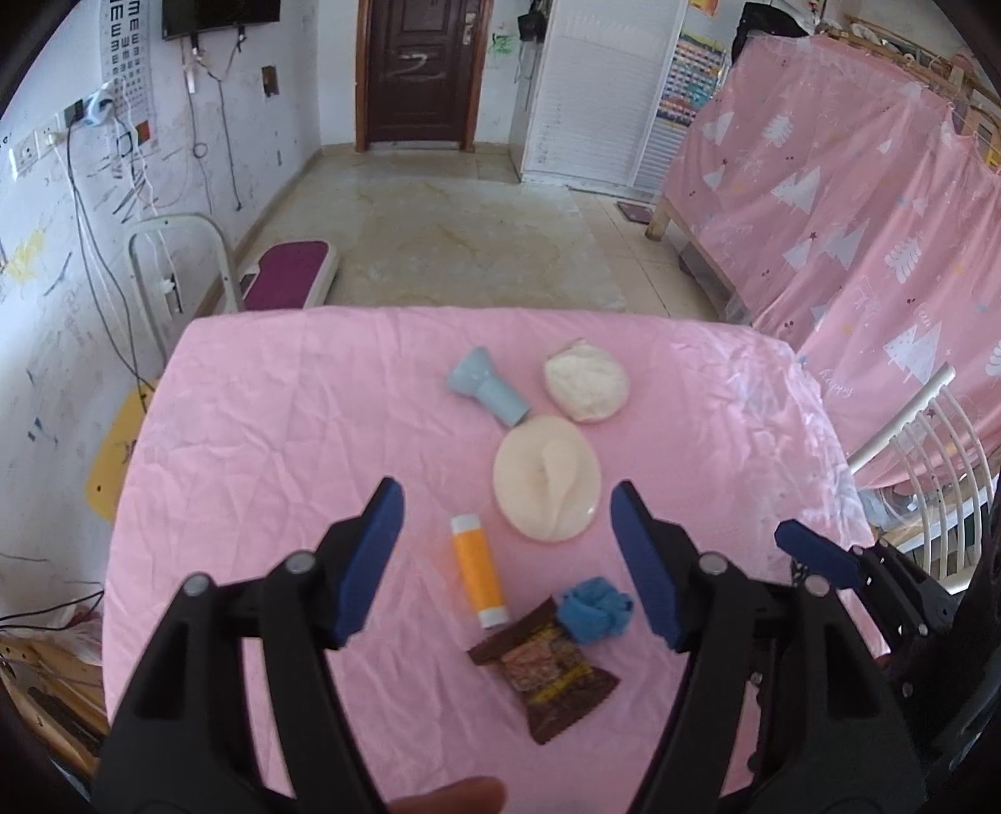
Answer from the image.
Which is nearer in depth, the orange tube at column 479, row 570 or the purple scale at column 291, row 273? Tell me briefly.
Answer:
Looks like the orange tube.
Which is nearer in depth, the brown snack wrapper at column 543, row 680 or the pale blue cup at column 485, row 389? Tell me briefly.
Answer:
Looks like the brown snack wrapper.
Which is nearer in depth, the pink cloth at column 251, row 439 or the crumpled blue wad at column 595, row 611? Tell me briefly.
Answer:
Looks like the crumpled blue wad.
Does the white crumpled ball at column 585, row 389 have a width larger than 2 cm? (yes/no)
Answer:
yes
